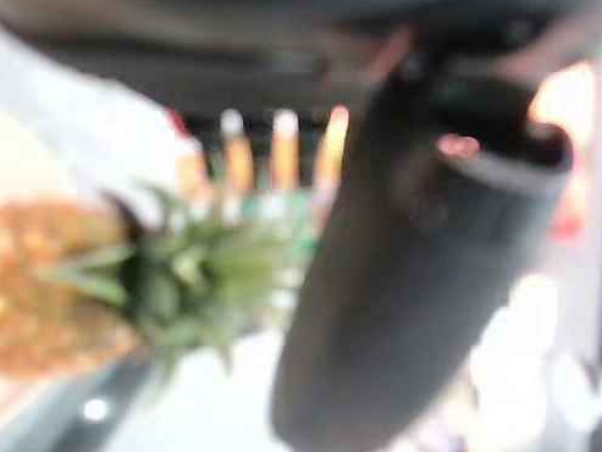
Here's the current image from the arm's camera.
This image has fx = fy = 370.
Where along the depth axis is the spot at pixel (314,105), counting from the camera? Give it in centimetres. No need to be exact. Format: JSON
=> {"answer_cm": 7}
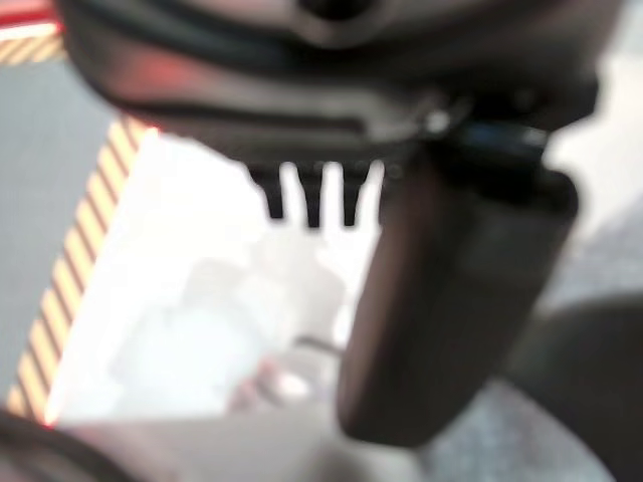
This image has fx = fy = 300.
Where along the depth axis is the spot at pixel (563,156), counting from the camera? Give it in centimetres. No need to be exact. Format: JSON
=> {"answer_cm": 47}
